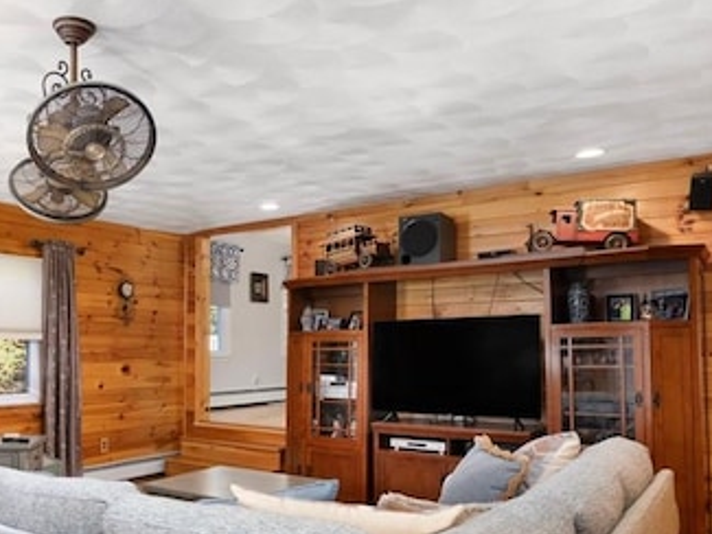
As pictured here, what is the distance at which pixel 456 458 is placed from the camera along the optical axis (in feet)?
15.6

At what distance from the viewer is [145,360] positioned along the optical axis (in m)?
6.24

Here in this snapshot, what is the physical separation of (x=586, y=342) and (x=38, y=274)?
405 cm

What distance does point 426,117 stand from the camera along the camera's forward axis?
379 cm

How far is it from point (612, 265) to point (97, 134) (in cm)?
363

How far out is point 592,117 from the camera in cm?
392

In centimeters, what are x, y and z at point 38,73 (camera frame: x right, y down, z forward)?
(-138, -85, 290)

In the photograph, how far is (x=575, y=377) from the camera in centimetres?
459

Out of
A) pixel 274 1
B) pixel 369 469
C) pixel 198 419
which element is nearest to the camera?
pixel 274 1

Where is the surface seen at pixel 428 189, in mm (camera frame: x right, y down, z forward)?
(486, -547, 5323)

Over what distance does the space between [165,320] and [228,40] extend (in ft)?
13.9

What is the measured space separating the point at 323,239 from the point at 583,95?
9.22ft

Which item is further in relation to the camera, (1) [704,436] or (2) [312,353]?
(2) [312,353]

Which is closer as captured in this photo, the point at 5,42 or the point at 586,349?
the point at 5,42

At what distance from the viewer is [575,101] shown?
3.68 m

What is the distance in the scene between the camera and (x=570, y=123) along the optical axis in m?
4.01

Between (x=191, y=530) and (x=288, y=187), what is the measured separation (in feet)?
12.7

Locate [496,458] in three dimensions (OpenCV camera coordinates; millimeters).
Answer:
(545, 778, 2846)

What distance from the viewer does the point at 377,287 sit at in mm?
5474

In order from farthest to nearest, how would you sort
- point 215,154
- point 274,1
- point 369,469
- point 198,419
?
1. point 198,419
2. point 369,469
3. point 215,154
4. point 274,1

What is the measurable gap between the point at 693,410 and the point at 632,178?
153 cm

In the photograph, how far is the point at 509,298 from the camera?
5.24 metres

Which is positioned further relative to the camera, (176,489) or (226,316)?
(226,316)
